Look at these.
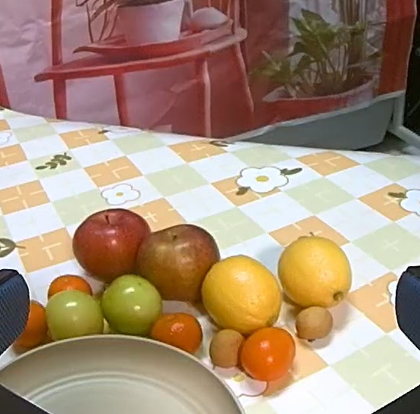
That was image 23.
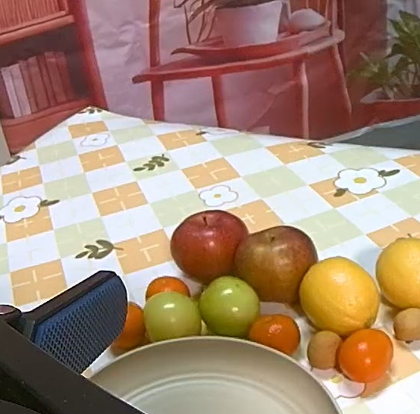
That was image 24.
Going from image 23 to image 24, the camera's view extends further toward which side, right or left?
left
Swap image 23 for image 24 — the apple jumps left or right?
right
